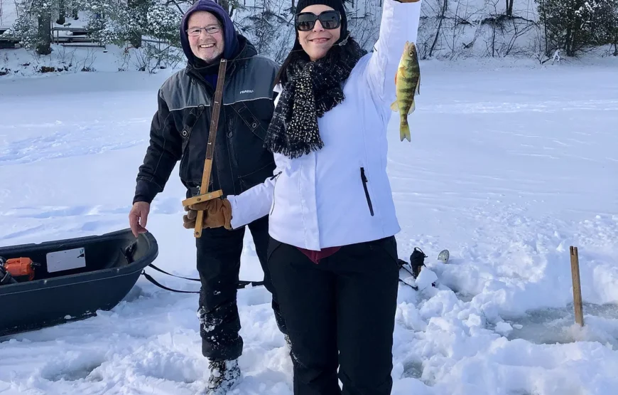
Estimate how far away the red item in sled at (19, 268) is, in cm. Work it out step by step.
Edge pixels: (4, 268), (34, 268)
True span ≈ 19.1 cm
Apparent span = 34 − 4 = 30 px
Focal length ≈ 510 px
Depth = focal length × true span ÷ apparent span = 510 × 19.1 ÷ 30 = 324.7 cm
